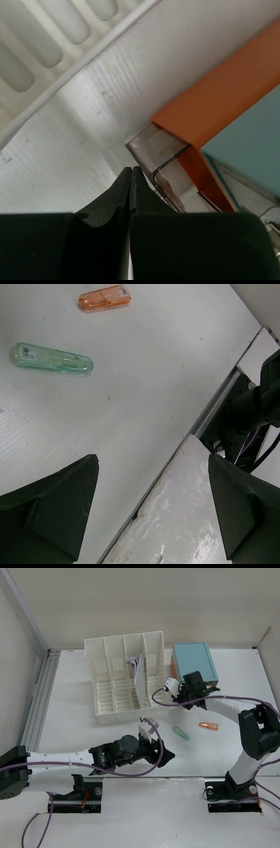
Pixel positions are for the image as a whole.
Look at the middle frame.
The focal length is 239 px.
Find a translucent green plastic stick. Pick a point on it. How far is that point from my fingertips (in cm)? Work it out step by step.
Where the fingertips would meet: at (151, 458), depth ≈ 14.9 cm
Translucent green plastic stick: at (53, 358), depth ≈ 26.8 cm
Ahead = object depth - fingertip depth = 26.8 - 14.9 = 11.9 cm
Right of the fingertips ≈ -11.6 cm
Down from the fingertips ≈ -10.0 cm
Straight-line distance = sqrt(ahead^2 + right^2 + down^2) = sqrt(11.9^2 + (-11.6)^2 + (-10.0)^2) = 19.4 cm
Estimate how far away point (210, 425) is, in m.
0.38
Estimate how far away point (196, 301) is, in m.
0.47
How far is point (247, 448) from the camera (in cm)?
42.2
